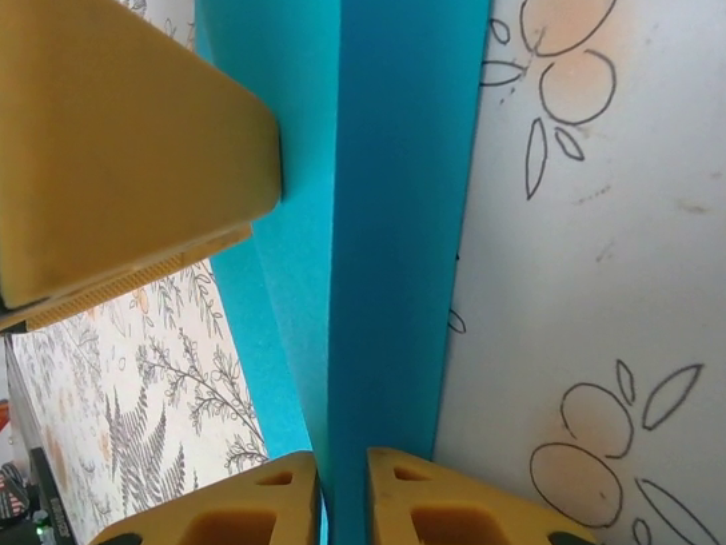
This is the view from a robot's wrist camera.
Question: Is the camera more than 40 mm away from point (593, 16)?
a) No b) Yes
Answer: b) Yes

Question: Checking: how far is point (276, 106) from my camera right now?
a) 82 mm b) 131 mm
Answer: a) 82 mm

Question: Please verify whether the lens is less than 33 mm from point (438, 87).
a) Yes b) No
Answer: b) No

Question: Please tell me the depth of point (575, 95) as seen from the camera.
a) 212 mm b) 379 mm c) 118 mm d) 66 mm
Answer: d) 66 mm

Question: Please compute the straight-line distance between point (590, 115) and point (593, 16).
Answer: 11 mm

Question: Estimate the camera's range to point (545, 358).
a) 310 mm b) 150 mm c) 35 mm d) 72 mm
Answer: d) 72 mm

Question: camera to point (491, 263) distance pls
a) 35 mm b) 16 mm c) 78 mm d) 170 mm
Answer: c) 78 mm

